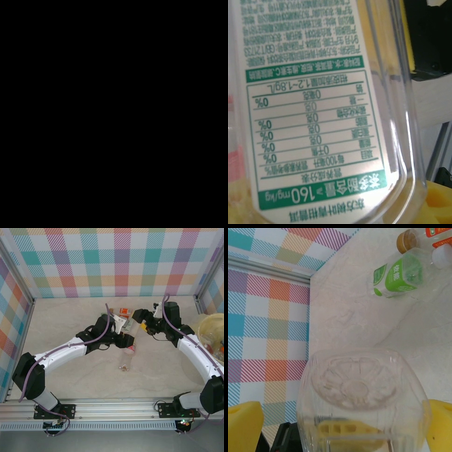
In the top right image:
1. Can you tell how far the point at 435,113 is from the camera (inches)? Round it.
Roughly 14 inches.
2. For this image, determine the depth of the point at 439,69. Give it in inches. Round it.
Roughly 5 inches.
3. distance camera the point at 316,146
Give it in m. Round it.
Roughly 0.06 metres.
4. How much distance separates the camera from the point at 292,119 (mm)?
Roughly 61 millimetres.
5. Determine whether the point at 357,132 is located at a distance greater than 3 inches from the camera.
No.
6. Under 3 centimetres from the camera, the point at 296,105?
No.
